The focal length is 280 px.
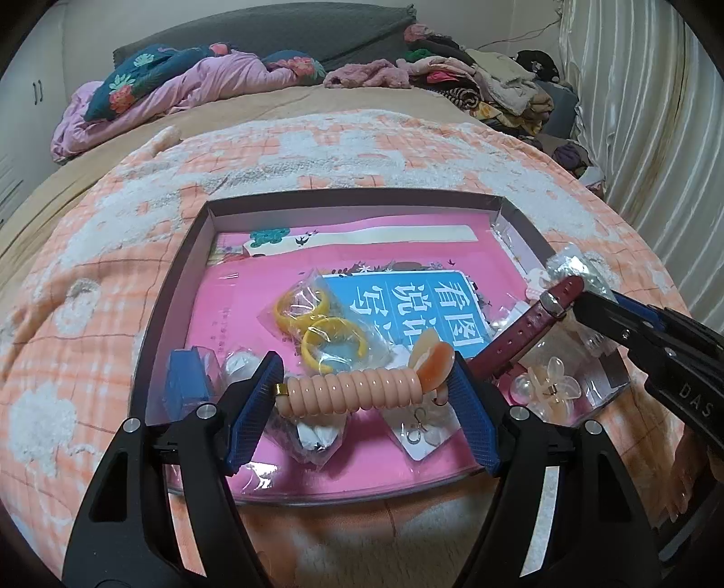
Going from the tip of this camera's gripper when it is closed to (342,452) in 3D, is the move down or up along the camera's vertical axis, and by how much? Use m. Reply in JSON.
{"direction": "down", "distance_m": 0.052}

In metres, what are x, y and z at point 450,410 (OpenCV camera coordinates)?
(0.049, 0.067, 0.136)

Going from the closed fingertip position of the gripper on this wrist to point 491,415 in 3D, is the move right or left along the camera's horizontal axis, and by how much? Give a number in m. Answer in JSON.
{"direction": "right", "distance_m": 0.040}

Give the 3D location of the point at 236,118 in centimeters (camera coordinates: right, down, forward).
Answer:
(-35.9, -48.9, 63.7)

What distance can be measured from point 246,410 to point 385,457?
88 millimetres

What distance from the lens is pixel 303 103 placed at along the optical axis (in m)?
0.755

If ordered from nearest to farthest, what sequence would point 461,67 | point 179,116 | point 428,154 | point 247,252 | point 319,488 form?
point 319,488 → point 247,252 → point 428,154 → point 179,116 → point 461,67

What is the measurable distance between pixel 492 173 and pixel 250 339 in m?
0.448

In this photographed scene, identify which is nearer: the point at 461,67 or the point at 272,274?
the point at 272,274

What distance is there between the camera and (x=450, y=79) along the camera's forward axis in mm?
1159

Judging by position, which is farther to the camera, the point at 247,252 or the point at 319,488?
the point at 247,252

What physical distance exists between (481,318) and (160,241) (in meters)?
0.301

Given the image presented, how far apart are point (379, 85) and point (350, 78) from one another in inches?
6.06

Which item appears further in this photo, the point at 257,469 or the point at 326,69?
the point at 326,69

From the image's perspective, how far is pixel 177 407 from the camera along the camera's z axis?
103 millimetres

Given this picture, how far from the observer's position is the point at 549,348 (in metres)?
0.154

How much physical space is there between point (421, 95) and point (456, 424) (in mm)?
1298

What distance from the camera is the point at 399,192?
0.828ft

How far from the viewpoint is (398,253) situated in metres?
0.236

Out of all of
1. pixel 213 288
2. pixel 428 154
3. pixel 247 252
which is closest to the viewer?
pixel 213 288

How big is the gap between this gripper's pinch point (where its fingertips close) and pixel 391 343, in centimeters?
4.3

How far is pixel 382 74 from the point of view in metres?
1.064

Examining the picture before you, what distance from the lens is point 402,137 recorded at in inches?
19.67

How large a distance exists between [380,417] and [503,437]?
0.292ft

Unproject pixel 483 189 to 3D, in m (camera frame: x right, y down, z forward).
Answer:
(0.176, -0.141, 0.357)

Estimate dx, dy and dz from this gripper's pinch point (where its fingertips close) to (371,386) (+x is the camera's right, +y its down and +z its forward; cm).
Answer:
(0.4, 0.3, -2.8)

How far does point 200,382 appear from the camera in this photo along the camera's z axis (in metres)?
0.108
